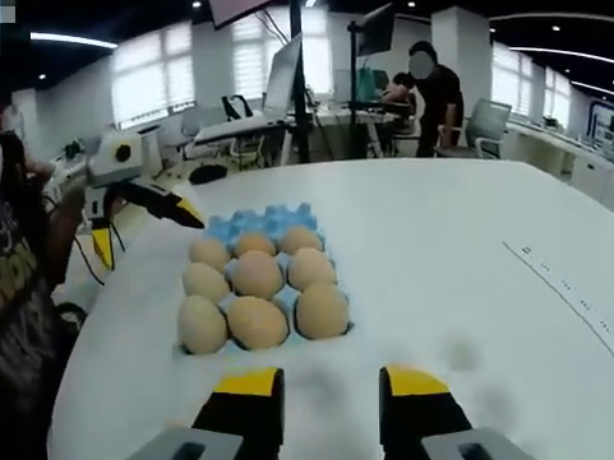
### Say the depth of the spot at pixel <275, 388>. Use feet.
Depth: 0.3 feet.

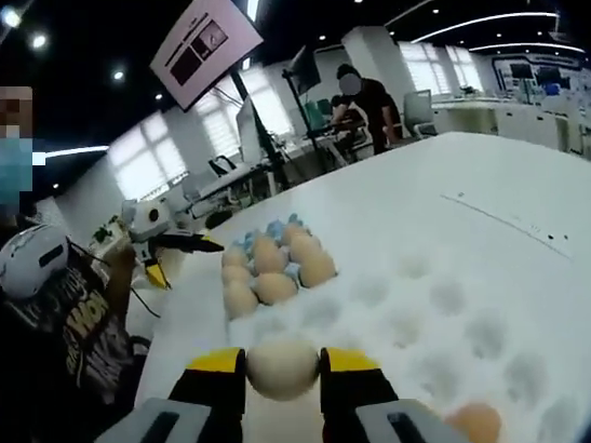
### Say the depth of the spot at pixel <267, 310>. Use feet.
Depth: 0.8 feet.

